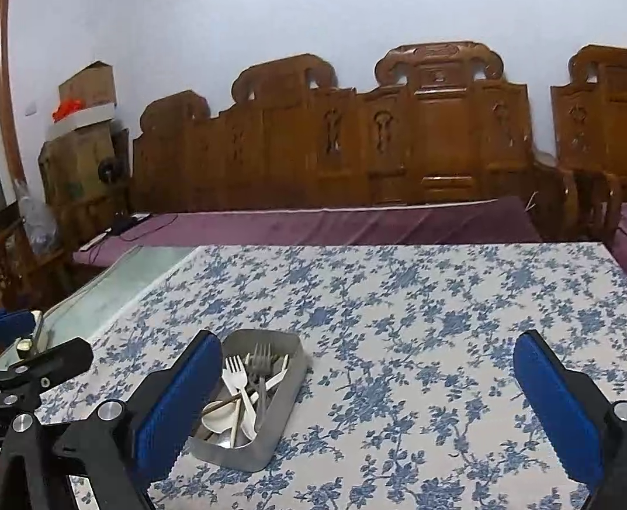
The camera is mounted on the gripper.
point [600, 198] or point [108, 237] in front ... point [600, 198]
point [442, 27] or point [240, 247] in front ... point [240, 247]
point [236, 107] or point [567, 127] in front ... point [567, 127]
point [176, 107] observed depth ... 69.4 inches
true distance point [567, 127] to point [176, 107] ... 74.9 inches
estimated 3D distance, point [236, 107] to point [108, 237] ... 36.5 inches
